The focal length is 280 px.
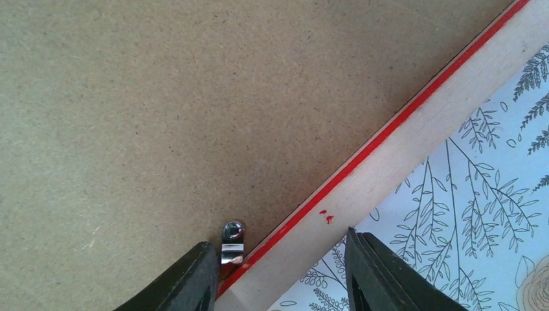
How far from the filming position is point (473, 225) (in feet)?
0.405

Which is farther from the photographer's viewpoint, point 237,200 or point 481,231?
point 481,231

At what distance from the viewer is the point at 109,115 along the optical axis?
0.315 ft

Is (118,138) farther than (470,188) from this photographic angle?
No

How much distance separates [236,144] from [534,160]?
0.132m

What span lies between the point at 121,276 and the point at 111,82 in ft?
0.233

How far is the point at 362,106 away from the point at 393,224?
0.053m

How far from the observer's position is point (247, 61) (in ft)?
0.326

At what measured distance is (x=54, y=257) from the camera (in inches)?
3.90

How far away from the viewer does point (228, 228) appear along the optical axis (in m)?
0.100

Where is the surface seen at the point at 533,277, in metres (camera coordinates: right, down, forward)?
(0.124, 0.057, 0.133)

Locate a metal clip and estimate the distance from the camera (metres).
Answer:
(232, 241), 0.099 metres

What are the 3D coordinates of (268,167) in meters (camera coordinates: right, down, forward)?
(-0.002, 0.003, 0.103)

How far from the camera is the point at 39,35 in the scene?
0.090m

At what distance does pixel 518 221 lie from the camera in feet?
0.415

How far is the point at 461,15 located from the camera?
101 mm

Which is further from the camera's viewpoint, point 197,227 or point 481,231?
point 481,231

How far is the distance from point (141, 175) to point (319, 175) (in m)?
0.065
